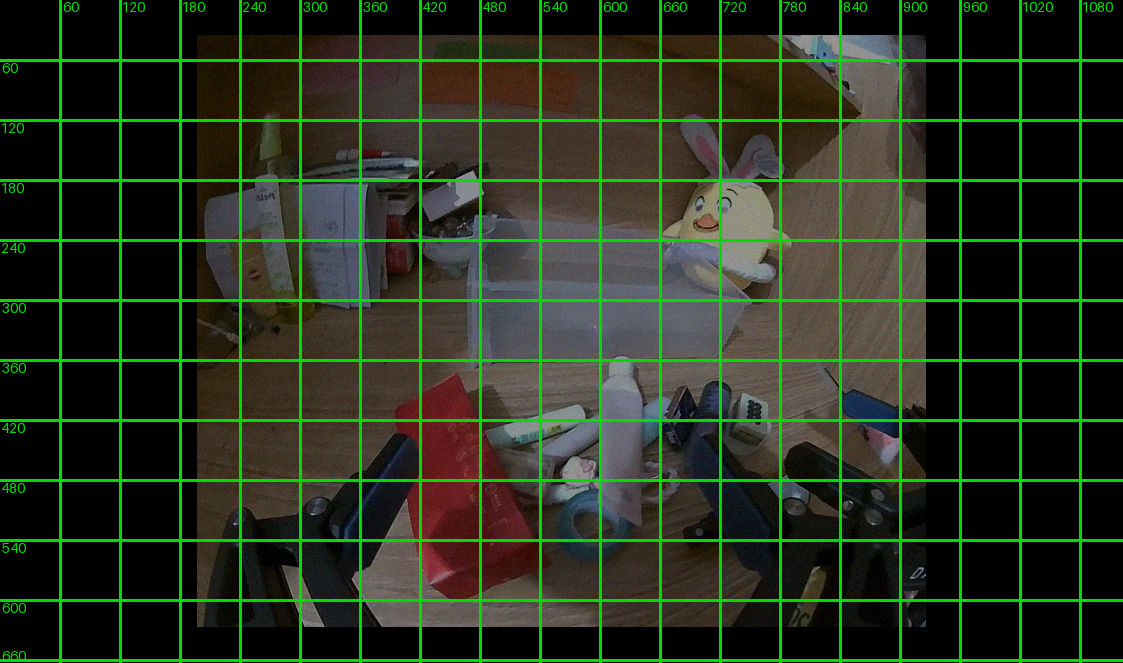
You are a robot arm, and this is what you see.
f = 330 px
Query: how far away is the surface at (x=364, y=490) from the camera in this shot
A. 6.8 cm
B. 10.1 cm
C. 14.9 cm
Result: A.
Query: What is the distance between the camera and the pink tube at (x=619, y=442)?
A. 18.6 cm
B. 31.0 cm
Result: A.
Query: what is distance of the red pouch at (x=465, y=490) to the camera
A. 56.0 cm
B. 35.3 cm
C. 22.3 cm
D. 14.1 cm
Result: D.
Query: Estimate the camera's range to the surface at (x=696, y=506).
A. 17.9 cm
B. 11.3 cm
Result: A.
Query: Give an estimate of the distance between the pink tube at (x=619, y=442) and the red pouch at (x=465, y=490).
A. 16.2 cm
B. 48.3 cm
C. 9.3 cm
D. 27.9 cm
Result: C.
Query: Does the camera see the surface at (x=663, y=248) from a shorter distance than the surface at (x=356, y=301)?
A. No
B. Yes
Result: A.
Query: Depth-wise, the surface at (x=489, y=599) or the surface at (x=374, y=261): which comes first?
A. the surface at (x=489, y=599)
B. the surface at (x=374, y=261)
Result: A.
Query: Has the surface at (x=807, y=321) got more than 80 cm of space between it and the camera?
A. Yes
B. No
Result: B.
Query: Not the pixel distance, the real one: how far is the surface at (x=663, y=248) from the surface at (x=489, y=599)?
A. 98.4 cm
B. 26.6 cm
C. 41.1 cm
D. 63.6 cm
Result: C.
